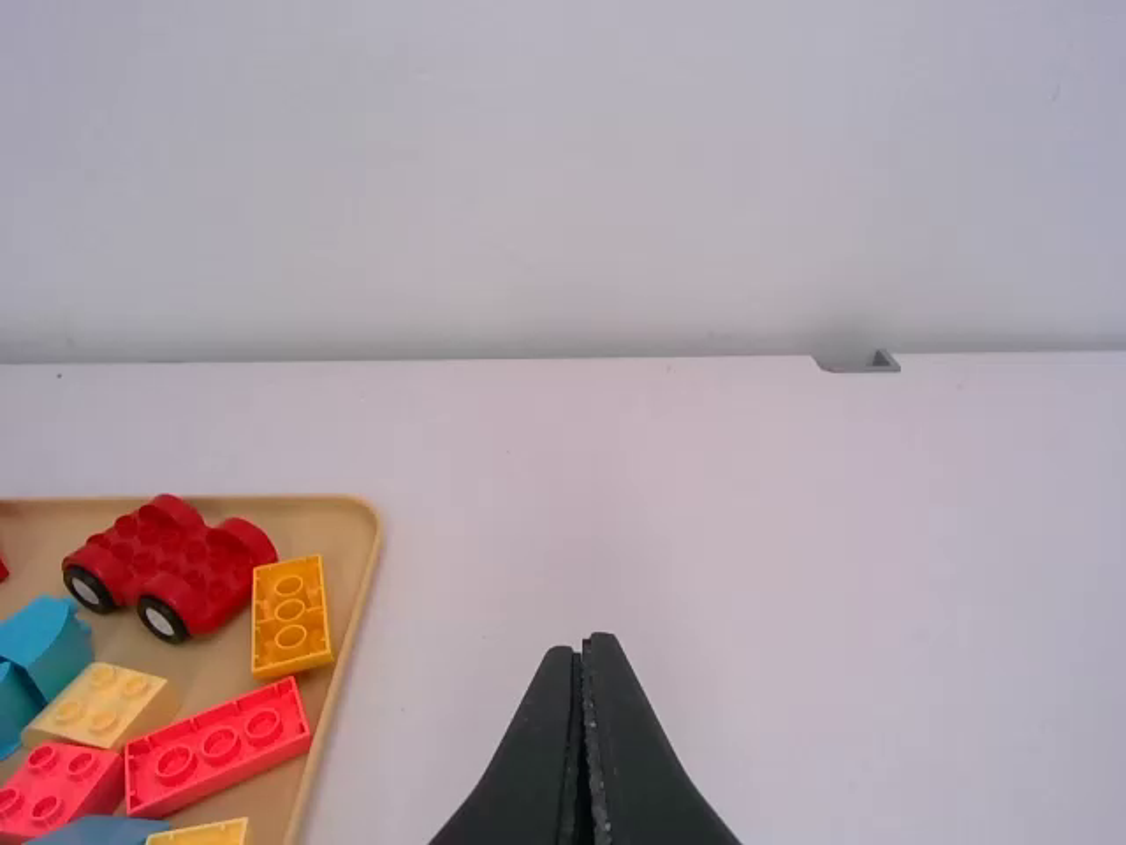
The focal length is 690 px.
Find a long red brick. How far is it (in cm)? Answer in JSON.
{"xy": [219, 747], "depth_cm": 26.7}
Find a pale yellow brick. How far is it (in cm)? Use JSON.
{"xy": [101, 703], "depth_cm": 27.4}
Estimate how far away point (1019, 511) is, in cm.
41.3
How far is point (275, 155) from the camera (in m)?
0.496
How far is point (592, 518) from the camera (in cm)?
40.6
